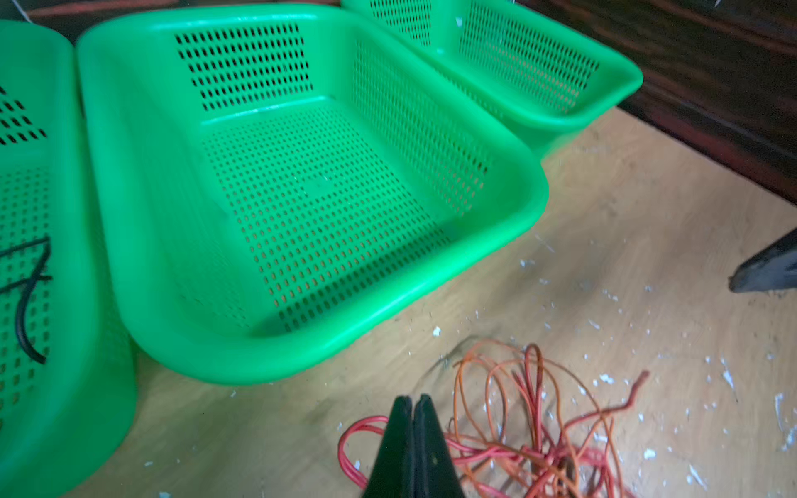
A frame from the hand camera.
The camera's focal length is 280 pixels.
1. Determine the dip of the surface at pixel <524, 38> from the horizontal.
78 degrees
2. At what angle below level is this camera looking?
53 degrees
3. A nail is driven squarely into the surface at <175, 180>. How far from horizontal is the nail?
13 degrees
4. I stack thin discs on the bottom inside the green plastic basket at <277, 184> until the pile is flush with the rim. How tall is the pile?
3.6 inches
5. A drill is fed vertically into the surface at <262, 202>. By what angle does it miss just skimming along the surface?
90 degrees
